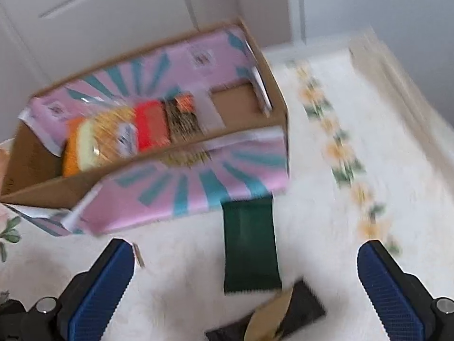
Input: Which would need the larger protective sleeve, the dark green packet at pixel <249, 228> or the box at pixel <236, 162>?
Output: the box
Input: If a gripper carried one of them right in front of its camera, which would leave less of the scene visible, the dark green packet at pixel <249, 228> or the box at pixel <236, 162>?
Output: the box
